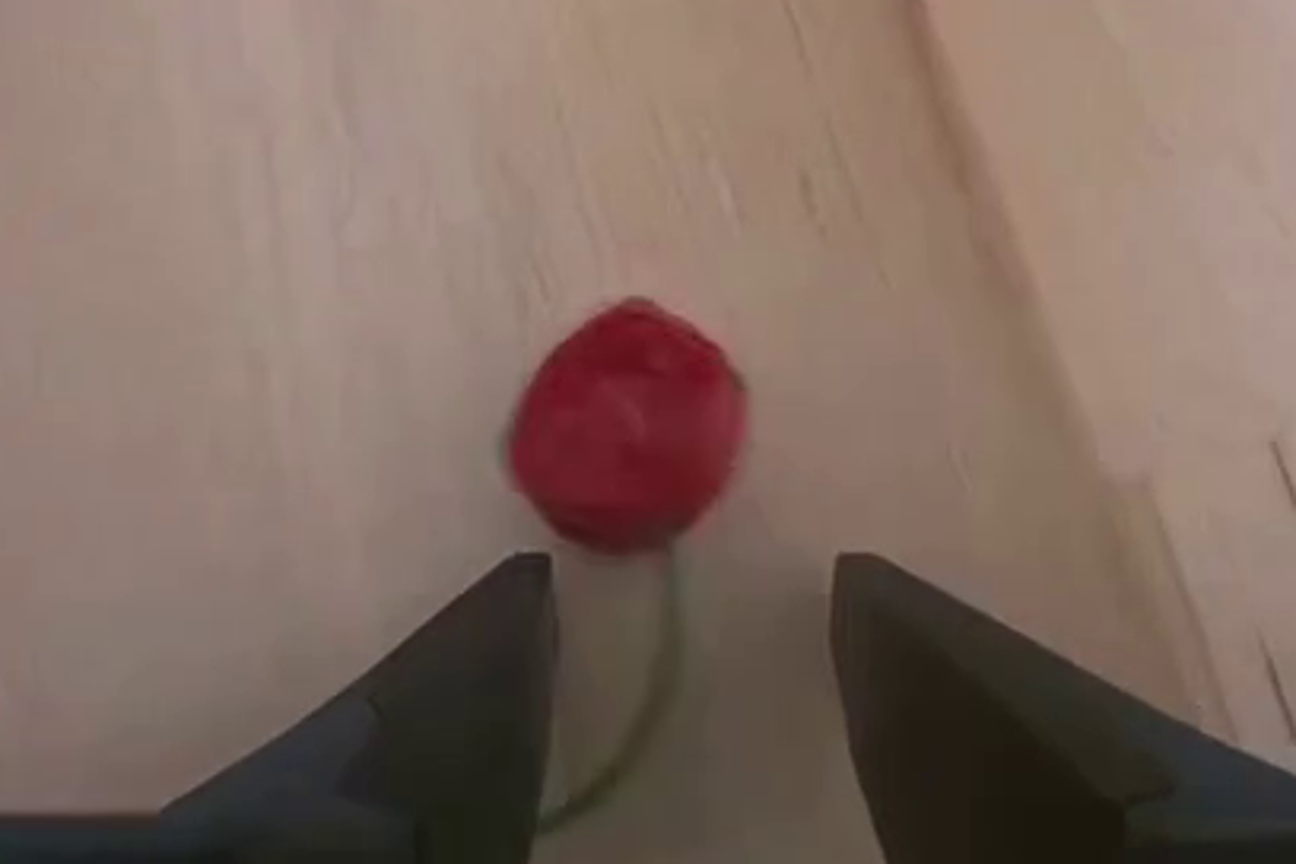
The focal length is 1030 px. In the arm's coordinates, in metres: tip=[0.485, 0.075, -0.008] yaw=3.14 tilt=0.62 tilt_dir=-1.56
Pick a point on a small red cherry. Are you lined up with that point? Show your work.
Small red cherry: at (630, 427)
Going straight down, the gripper lands at: (705, 585)
Gap right in the picture ~ -0.008 m
Gap up in the picture ~ 0.014 m
Picture right, in the arm's axes = (cos(yaw), sin(yaw)) = (cos(3.14), sin(3.14)) = (-1.000, 0.002)
Picture up, in the arm's axes = (-sin(yaw), cos(yaw)) = (-0.002, -1.000)
Move = gap right * picture right + gap up * picture up = -0.008 * (-1.000, 0.002) + 0.014 * (-0.002, -1.000) = (0.008, -0.014) m
Target = tip + move = (0.485, 0.075) + (0.008, -0.014) = (0.493, 0.061) m
Distance to move = sqrt(0.008**2 + (-0.014)**2) = 0.016 m
Lined up (within 0.02 m)? 0.016 < 0.02, so yes
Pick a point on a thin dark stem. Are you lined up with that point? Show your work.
Thin dark stem: at (649, 697)
Going straight down, the gripper lands at: (705, 585)
Gap right in the picture ~ -0.006 m
Gap up in the picture ~ -0.011 m
Picture right, in the arm's axes = (cos(yaw), sin(yaw)) = (cos(3.14), sin(3.14)) = (-1.000, 0.002)
Picture up, in the arm's axes = (-sin(yaw), cos(yaw)) = (-0.002, -1.000)
Move = gap right * picture right + gap up * picture up = -0.006 * (-1.000, 0.002) + (-0.011) * (-0.002, -1.000) = (0.006, 0.011) m
Target = tip + move = (0.485, 0.075) + (0.006, 0.011) = (0.491, 0.086) m
Distance to move = sqrt(0.006**2 + 0.011**2) = 0.013 m
Lined up (within 0.02 m)? 0.013 < 0.02, so yes
